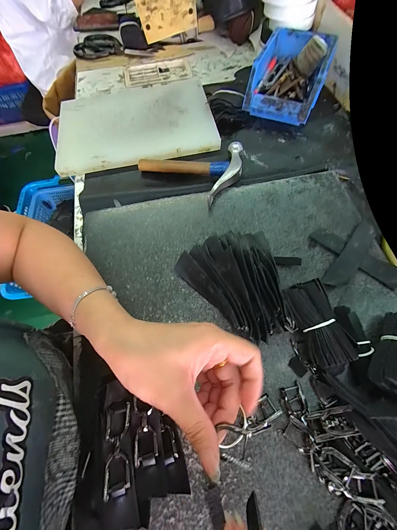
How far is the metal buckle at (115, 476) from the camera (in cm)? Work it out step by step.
Edge pixels: (118, 451), (115, 498)
True span: about 4.2 cm
Span in pixels = sqrt((118 - 115)^2 + (498 - 451)^2) = 47 px
Focal length: about 230 px
Distance from the camera = focal length * true span / span in pixels = 230 * 4.2 / 47 = 20.6 cm
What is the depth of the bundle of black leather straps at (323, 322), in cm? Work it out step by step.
Edge pixels: (292, 285), (341, 371)
True span: about 11.1 cm
Span in pixels = sqrt((341 - 292)^2 + (371 - 285)^2) = 99 px
Distance from the camera = focal length * true span / span in pixels = 230 * 11.1 / 99 = 25.8 cm
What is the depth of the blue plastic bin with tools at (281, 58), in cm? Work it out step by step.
Edge pixels: (301, 31), (278, 122)
True span: about 18.0 cm
Span in pixels = sqrt((301 - 278)^2 + (122 - 31)^2) = 94 px
Distance from the camera = focal length * true span / span in pixels = 230 * 18.0 / 94 = 44.0 cm
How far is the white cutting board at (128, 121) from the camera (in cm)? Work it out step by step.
Edge pixels: (57, 144), (212, 114)
True span: about 31.0 cm
Span in pixels = sqrt((212 - 57)^2 + (144 - 114)^2) = 158 px
Distance from the camera = focal length * true span / span in pixels = 230 * 31.0 / 158 = 45.1 cm
